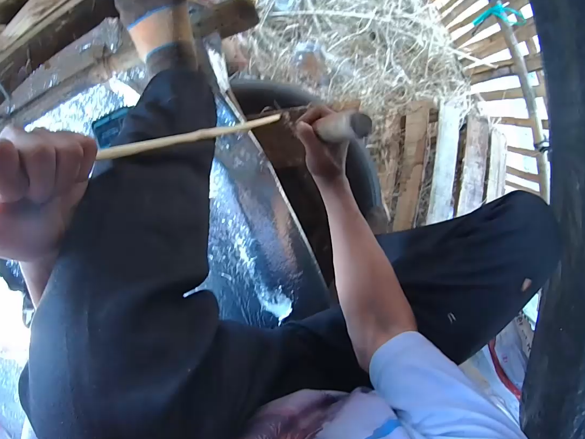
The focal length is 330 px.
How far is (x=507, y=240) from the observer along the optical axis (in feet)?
1.041

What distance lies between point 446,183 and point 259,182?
0.549 metres

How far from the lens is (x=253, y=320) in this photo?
552mm

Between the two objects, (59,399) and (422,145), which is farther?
(422,145)

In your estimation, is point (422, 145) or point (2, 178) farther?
point (422, 145)

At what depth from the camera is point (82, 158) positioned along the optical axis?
6.18 inches

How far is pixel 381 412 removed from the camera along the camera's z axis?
265 mm

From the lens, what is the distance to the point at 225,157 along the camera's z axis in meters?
0.487

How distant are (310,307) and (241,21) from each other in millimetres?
488

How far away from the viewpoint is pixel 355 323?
38.7 cm

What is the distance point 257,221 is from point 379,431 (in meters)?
0.352

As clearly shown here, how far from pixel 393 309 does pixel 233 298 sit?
27.5 centimetres

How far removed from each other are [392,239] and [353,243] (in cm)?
17.4

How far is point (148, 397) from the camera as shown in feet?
0.390

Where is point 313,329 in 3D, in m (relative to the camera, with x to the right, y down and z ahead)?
(0.035, 0.160, 0.464)

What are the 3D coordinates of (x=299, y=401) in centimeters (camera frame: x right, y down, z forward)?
(1.6, 19.6, 32.0)

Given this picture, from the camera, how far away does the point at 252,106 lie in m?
0.668

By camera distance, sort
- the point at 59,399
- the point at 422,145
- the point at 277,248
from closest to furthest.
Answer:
the point at 59,399 → the point at 277,248 → the point at 422,145

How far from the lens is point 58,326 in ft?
0.396

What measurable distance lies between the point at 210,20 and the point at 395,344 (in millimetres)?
511

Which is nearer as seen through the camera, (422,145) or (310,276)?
(310,276)

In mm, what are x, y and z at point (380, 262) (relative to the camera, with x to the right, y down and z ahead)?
(111, 53, 404)

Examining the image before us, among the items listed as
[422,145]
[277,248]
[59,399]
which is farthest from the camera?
[422,145]
